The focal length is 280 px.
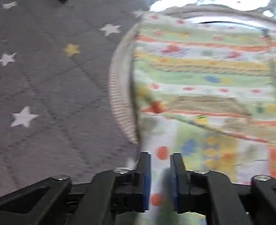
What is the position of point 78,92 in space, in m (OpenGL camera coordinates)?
(-0.055, 0.018, -0.251)

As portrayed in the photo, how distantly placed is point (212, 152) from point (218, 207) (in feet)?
0.369

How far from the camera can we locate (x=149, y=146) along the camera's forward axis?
0.184 meters

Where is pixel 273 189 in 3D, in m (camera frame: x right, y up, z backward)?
(0.046, -0.027, -0.085)

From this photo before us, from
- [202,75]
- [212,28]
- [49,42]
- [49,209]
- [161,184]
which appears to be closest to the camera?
[49,209]

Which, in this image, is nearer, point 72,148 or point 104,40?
point 72,148

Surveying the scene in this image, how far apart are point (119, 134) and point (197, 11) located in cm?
25.4

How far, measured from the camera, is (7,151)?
20.1 centimetres

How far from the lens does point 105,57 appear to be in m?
0.291

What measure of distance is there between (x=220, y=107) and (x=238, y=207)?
0.174m

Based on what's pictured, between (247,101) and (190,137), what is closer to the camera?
(190,137)

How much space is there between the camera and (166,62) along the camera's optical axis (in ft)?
0.947

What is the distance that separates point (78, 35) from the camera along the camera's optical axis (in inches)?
12.60

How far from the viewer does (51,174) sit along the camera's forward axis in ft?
0.623

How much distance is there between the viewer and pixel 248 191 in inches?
3.64

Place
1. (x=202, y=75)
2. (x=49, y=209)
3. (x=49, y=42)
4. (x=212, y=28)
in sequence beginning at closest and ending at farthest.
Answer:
(x=49, y=209) → (x=202, y=75) → (x=49, y=42) → (x=212, y=28)

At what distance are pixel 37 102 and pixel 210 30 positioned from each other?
9.15 inches

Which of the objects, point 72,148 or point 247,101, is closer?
point 72,148

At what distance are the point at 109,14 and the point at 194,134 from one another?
9.39 inches

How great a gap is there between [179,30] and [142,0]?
0.352 feet

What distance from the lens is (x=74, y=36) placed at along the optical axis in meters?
0.320

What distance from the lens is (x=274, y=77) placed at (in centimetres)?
27.6

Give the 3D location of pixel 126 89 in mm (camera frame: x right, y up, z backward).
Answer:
(-11, 21, -258)
